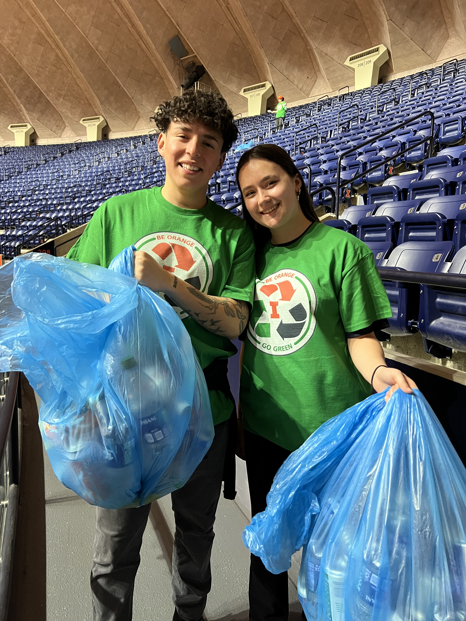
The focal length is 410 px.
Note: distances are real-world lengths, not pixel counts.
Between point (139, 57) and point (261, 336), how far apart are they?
25.1 meters

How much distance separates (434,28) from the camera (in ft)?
51.8

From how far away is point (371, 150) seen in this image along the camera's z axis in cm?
751

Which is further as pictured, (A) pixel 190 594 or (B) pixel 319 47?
(B) pixel 319 47

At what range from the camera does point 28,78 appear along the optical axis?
2308 cm

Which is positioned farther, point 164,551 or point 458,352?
point 458,352

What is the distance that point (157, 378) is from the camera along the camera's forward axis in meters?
0.83

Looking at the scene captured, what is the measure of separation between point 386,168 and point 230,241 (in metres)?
6.07

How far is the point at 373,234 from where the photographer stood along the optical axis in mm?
3346

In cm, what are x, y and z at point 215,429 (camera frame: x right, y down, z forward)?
(-5, 34, 120)

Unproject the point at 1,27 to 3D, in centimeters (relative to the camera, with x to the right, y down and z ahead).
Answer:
(-1185, -1452, 2122)

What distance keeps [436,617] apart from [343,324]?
2.14 ft

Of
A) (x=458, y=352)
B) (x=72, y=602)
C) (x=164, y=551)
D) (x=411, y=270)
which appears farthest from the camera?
(x=411, y=270)

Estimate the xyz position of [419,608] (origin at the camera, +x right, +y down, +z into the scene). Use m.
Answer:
(0.32, 0.50, 0.70)

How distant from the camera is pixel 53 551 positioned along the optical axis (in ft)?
5.49

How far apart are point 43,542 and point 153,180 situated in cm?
1274

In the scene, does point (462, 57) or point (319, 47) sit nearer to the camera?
point (462, 57)

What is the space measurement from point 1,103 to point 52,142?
348 centimetres

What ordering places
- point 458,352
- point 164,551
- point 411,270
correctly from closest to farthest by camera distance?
point 164,551
point 458,352
point 411,270

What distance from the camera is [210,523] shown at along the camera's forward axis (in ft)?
4.09

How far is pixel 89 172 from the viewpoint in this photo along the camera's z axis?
18.0m

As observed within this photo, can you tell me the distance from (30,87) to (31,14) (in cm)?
362

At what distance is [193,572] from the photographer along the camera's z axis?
1259mm
